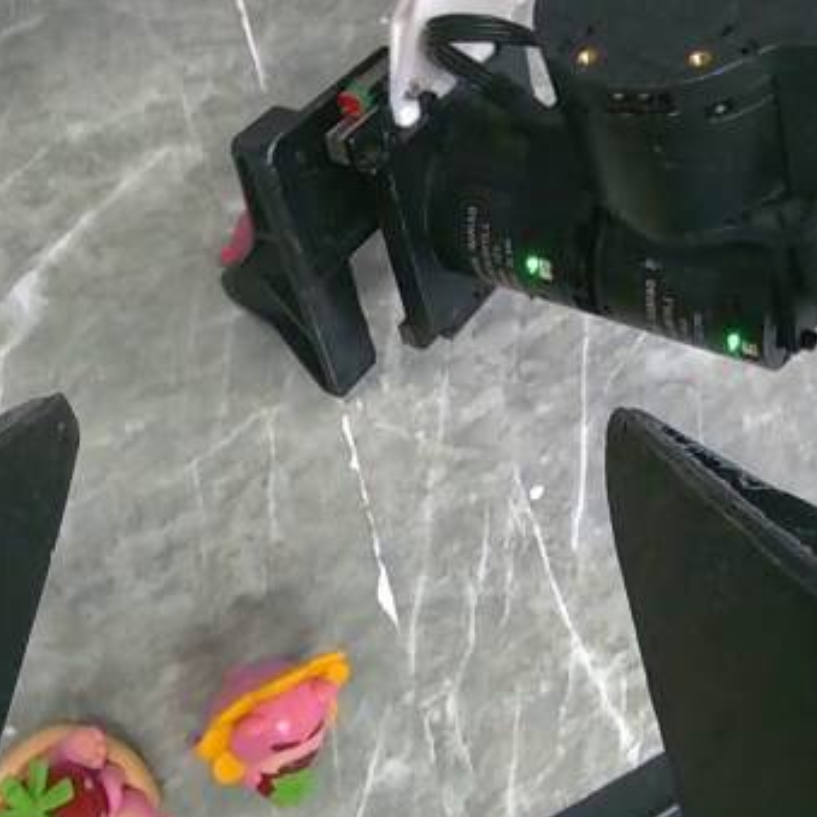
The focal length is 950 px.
Q1. Is the strawberry cake toy located at (x=271, y=709) positioned to the left or right of the gripper in this frame?
A1. left

Q2. How far must you still advance to be level with the strawberry cake toy located at (x=271, y=709) (centimeters)? Number only.
A2. 1.2

